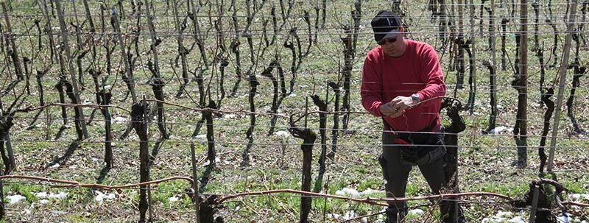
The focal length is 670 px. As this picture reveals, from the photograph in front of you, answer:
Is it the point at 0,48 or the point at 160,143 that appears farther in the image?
the point at 0,48

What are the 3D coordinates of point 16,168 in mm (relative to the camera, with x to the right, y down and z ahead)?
(-2749, 561, 6586)

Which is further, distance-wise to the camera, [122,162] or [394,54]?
[122,162]

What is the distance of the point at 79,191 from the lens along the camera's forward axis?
573 cm

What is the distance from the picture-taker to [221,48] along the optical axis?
1084cm

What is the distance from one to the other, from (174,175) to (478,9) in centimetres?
1093

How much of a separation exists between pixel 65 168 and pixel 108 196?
127 centimetres

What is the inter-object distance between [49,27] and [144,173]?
13.4 feet

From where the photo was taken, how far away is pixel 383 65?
4047 mm

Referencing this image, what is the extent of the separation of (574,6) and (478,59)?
3941 mm

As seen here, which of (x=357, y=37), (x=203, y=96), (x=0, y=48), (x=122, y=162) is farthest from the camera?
(x=0, y=48)

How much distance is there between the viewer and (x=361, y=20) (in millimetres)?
13648

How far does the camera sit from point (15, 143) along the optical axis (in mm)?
7320

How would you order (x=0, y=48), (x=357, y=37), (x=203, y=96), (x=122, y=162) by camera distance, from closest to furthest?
(x=122, y=162) < (x=203, y=96) < (x=357, y=37) < (x=0, y=48)

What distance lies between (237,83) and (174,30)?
5569mm

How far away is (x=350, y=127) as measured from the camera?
7684 mm

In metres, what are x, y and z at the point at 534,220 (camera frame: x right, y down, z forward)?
(1.24, 0.56, 3.43)

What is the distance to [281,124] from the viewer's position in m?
7.89

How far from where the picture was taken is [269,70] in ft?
27.2

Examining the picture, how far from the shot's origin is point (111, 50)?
11484mm

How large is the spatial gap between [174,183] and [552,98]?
15.8 ft

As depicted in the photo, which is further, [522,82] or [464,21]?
[464,21]

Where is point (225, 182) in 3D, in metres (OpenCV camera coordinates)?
(-0.63, 0.65, 6.06)
